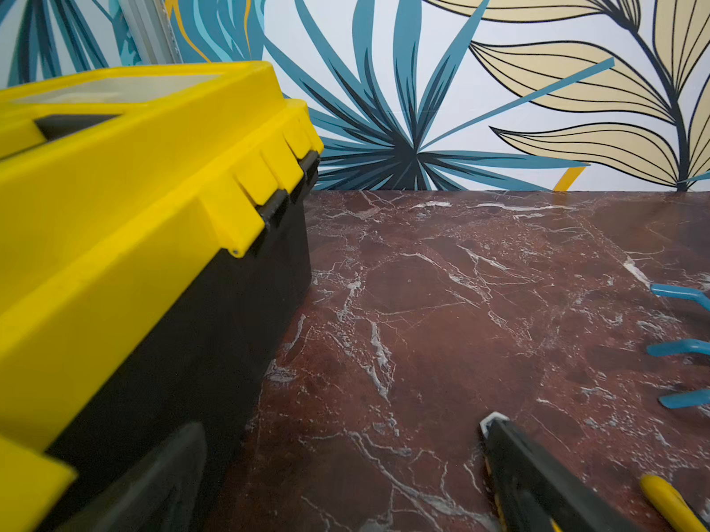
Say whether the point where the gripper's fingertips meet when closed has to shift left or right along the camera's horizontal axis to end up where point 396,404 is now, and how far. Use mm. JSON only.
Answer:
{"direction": "right", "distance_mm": 32}

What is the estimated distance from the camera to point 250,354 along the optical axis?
0.621 feet

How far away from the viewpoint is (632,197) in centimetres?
40.2

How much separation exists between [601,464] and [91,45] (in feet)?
1.766

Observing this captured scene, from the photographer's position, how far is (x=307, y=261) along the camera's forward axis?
0.280 metres

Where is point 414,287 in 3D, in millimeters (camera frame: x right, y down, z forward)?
(58, 20, 296)

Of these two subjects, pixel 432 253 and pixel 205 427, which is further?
pixel 432 253

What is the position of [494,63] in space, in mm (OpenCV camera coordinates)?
(159, -219, 348)

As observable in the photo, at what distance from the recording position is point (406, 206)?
0.408 meters

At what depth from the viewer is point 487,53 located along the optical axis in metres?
0.343

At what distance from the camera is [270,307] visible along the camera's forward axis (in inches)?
8.34

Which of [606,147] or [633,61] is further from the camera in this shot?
[606,147]

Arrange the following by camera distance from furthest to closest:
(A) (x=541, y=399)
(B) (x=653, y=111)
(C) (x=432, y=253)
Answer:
1. (B) (x=653, y=111)
2. (C) (x=432, y=253)
3. (A) (x=541, y=399)

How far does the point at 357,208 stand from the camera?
1.352 ft

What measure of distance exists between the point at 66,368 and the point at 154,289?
0.030 m

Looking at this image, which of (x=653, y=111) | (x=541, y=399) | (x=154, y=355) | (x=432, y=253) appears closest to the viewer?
(x=154, y=355)

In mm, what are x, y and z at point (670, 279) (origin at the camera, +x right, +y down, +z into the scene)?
(297, 12, 291)

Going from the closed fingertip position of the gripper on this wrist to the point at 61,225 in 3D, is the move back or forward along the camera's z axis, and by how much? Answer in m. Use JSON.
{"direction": "back", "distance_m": 0.017}

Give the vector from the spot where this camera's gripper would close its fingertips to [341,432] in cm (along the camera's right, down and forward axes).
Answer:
(-0.6, 5.4, 10.4)

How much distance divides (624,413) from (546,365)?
4.8 cm

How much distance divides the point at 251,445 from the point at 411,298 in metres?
0.173

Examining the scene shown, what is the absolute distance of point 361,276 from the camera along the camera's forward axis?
1.018ft

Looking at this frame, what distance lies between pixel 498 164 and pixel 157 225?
1.394 feet

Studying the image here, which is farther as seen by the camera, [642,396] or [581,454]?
[642,396]

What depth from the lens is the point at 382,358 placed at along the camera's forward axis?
23.8cm

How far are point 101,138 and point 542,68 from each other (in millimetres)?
426

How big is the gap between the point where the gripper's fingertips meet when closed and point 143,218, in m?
0.095
